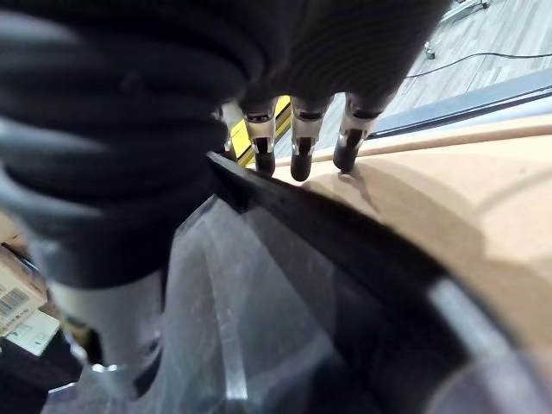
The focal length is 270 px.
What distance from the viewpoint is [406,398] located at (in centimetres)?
7.2

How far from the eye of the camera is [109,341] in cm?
7.1

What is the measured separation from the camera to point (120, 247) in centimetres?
6.0

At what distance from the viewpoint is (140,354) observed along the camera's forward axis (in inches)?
3.05

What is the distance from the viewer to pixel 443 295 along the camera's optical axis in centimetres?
7.8

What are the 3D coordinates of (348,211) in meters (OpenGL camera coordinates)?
(0.034, 0.003, -0.108)

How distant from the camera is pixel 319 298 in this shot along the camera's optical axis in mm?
106

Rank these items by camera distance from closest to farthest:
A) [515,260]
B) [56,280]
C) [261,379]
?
[56,280] < [515,260] < [261,379]

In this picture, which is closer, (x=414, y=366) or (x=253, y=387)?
(x=414, y=366)

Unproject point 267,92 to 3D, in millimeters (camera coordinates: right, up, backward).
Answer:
(2, 44, -92)

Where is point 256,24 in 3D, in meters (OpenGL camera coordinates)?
(-0.001, 0.039, -0.053)

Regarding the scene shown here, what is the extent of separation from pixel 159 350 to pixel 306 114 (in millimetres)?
105

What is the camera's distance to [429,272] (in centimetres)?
8.5

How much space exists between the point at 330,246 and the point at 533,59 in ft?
4.039

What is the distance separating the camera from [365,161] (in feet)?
0.519

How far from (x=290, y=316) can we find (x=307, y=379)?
0.025 meters

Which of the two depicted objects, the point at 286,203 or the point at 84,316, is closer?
the point at 84,316

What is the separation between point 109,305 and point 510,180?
0.143 metres

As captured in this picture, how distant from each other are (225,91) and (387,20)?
4.4 cm

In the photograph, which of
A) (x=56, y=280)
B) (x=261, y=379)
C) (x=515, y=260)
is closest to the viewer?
(x=56, y=280)

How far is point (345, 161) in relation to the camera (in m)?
0.149

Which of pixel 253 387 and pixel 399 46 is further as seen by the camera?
pixel 253 387
